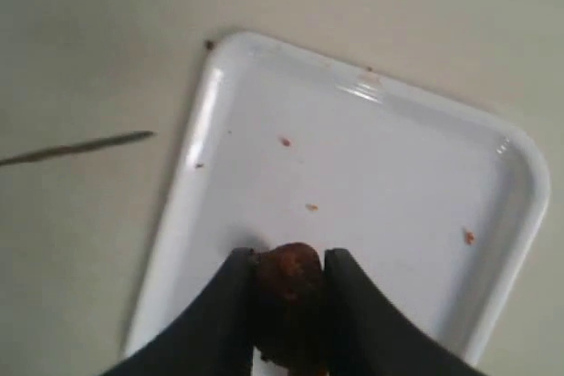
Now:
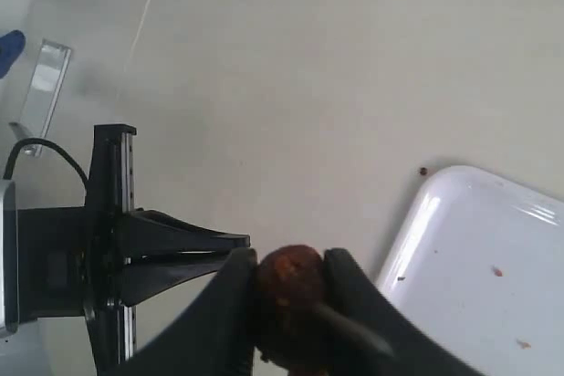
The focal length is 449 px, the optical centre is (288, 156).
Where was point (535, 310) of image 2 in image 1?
[319, 172]
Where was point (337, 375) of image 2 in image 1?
on the gripper
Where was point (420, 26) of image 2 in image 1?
out of view
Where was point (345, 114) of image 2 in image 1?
out of view
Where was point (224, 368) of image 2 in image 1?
on the gripper
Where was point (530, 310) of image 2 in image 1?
[315, 172]
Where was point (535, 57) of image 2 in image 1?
out of view
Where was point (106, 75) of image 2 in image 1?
out of view
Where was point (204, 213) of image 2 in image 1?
out of view
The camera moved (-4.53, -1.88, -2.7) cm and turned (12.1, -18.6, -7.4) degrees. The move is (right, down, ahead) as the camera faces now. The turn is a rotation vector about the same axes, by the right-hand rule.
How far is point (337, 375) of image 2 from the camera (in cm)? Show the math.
In image 1: it moves with the camera, so can't triangulate
Estimated depth ~ 9.6 cm
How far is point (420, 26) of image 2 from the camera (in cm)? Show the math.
In image 1: out of view, so can't triangulate
Estimated depth ~ 35.0 cm
